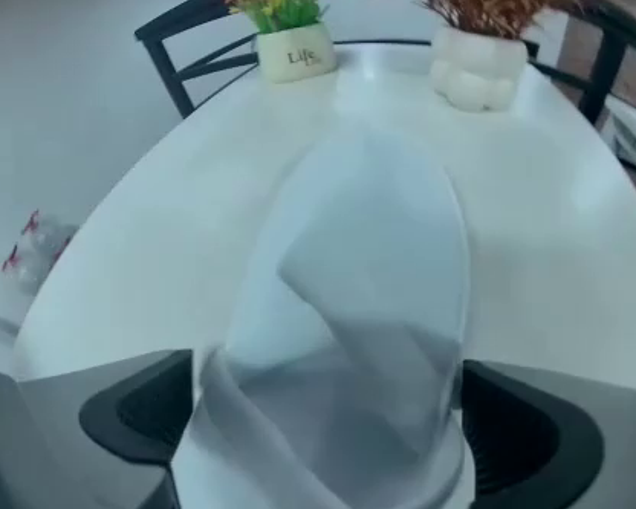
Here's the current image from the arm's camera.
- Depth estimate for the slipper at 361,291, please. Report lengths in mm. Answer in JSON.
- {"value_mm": 110}
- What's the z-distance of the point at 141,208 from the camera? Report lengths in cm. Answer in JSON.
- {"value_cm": 20.7}
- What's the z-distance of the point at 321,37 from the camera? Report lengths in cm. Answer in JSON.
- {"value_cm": 28.4}
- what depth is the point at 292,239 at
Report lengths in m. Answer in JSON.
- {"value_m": 0.124}
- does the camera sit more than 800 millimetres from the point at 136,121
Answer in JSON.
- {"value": true}
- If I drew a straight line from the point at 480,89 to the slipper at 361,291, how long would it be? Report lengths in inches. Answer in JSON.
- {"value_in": 10.4}
